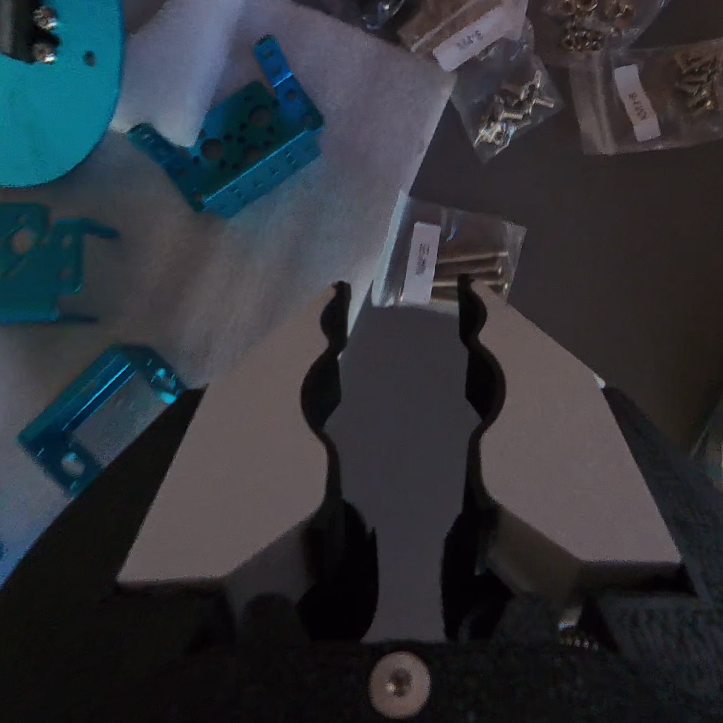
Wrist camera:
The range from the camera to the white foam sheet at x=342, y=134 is 18.7 centimetres.
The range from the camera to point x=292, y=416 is 9.0 centimetres.
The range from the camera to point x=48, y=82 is 16.9 centimetres.
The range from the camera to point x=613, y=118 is 17.8 centimetres.
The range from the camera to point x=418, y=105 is 18.4 centimetres.
